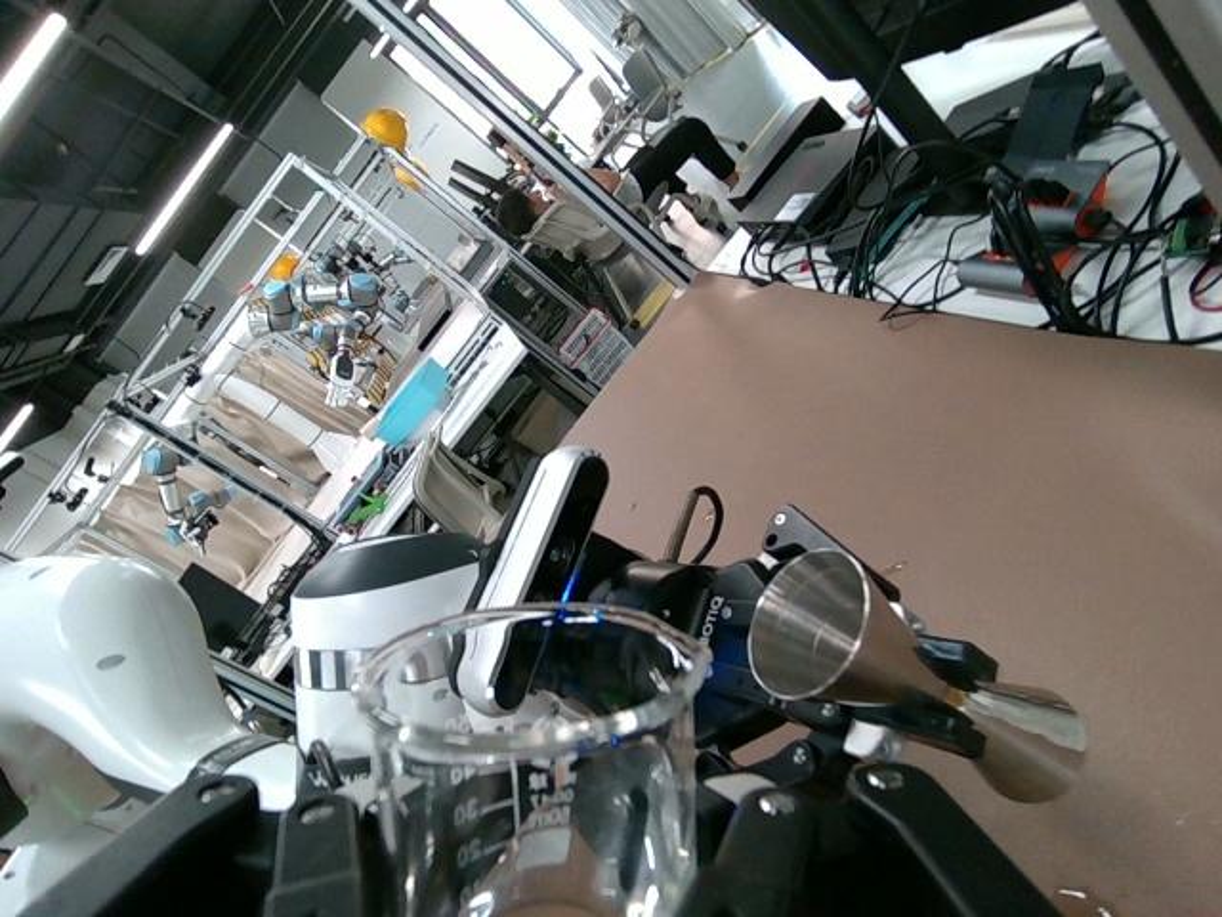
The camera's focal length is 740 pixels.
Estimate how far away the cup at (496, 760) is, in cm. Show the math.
True span ≈ 4.6 cm
Opposite edges: (375, 760), (694, 760)
Apparent span = 694 − 375 = 319 px
Distance = focal length × true span ÷ apparent span = 740 × 4.6 ÷ 319 = 10.7 cm
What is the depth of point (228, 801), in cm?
9.8
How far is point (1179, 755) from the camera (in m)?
0.38
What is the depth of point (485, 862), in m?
0.09
